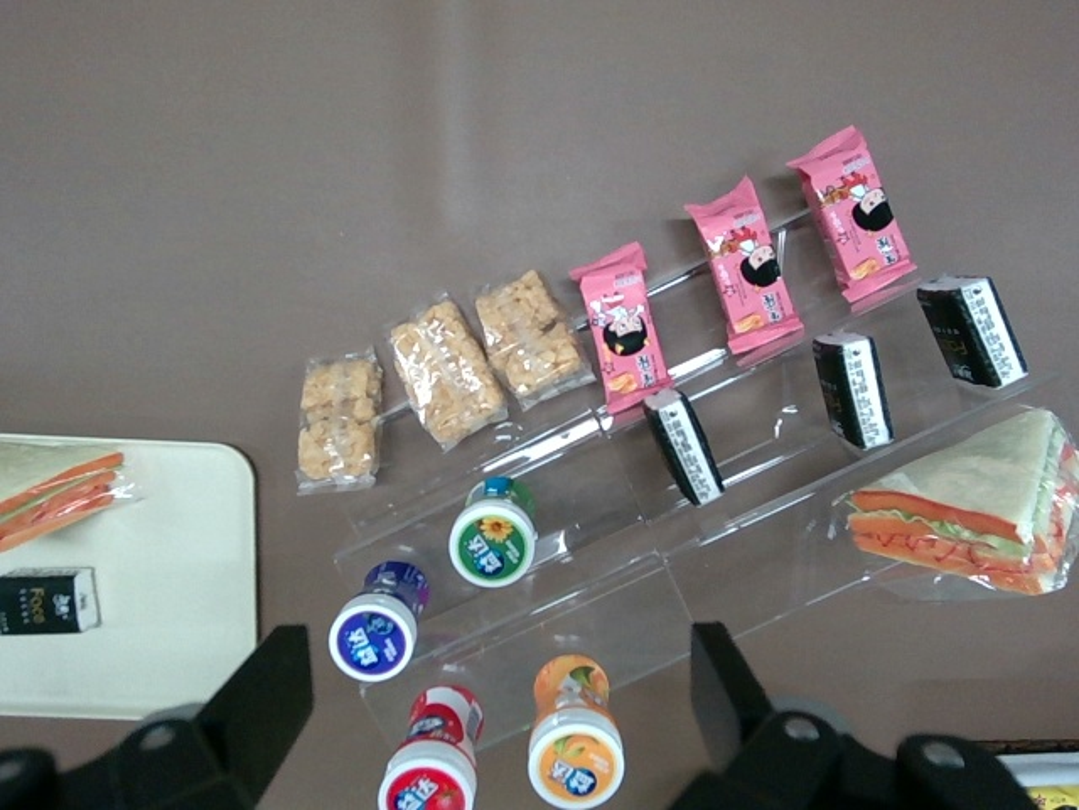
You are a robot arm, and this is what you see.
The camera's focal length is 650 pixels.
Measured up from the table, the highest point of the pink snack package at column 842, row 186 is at 68 mm.
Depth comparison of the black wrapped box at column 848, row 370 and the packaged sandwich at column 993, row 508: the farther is the black wrapped box.
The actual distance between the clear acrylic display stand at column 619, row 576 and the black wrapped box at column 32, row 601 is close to 518 mm.
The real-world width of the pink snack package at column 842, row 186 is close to 52 mm.
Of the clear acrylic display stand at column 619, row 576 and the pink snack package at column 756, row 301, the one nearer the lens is the pink snack package.
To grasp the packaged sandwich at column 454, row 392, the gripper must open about 72 mm.
